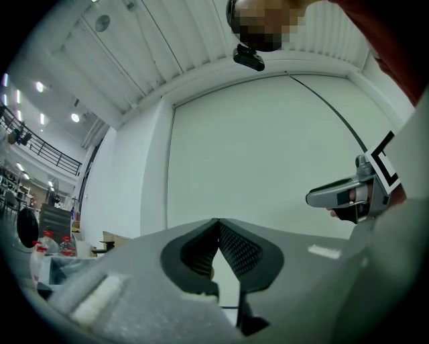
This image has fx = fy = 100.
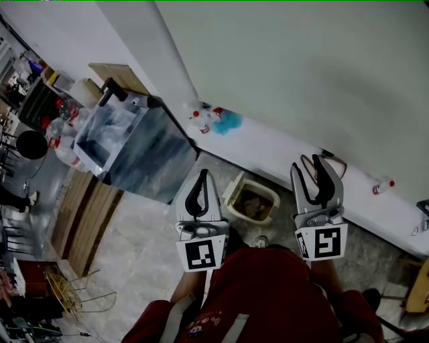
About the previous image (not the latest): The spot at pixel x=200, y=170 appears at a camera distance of 719 mm.
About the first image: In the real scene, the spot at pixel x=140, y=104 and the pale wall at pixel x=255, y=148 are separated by 1773 mm, point to point.
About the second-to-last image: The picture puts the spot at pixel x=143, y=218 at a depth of 486 mm.
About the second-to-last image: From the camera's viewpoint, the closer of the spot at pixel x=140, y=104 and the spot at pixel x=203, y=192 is the spot at pixel x=203, y=192.
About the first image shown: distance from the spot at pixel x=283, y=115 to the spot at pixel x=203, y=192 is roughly 892 mm
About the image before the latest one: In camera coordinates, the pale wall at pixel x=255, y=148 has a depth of 658 mm.
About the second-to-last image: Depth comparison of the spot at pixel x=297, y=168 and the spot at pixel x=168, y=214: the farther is the spot at pixel x=168, y=214.
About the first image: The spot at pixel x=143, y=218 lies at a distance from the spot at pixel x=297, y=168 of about 979 mm.
